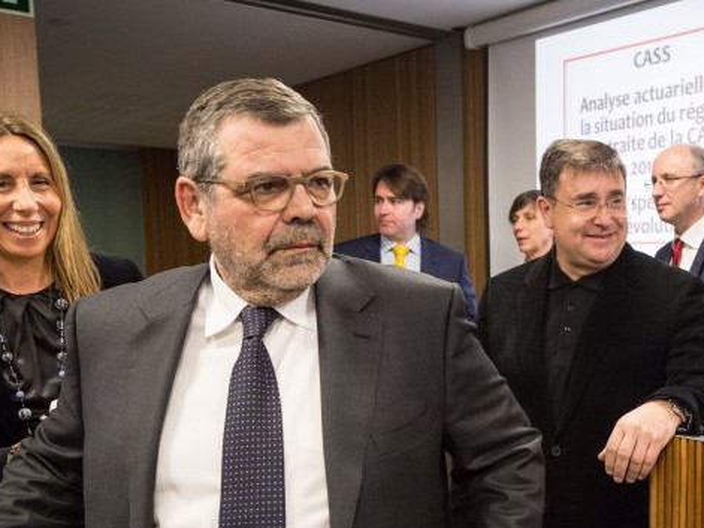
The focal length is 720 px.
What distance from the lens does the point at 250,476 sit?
1032mm

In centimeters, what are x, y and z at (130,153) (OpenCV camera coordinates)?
(-342, -171, 1124)

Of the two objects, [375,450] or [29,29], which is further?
[29,29]

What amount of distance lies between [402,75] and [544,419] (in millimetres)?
4434

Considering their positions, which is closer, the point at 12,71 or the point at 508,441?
the point at 508,441

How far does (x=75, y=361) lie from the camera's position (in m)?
1.16

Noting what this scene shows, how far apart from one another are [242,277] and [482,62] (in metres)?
4.39

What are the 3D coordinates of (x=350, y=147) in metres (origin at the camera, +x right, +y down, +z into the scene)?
(-0.01, -1.04, 6.38)

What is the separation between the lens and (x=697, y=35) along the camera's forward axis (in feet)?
12.2

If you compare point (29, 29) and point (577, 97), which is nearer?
point (29, 29)

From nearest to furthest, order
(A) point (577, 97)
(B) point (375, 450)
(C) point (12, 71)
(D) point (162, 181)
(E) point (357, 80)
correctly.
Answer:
(B) point (375, 450) → (C) point (12, 71) → (A) point (577, 97) → (E) point (357, 80) → (D) point (162, 181)

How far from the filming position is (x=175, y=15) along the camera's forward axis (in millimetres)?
4714

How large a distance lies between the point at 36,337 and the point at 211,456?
73 centimetres

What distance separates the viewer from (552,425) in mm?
1659

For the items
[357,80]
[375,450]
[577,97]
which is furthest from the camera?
[357,80]

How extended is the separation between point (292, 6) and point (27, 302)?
3307mm

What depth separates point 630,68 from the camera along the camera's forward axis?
161 inches

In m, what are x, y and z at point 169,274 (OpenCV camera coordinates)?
(-0.32, 0.02, 1.26)

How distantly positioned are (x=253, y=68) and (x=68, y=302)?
15.9 ft

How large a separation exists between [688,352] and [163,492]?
1.13 metres

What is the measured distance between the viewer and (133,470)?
3.47 feet

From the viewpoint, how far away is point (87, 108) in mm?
7698

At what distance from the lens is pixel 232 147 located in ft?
3.56
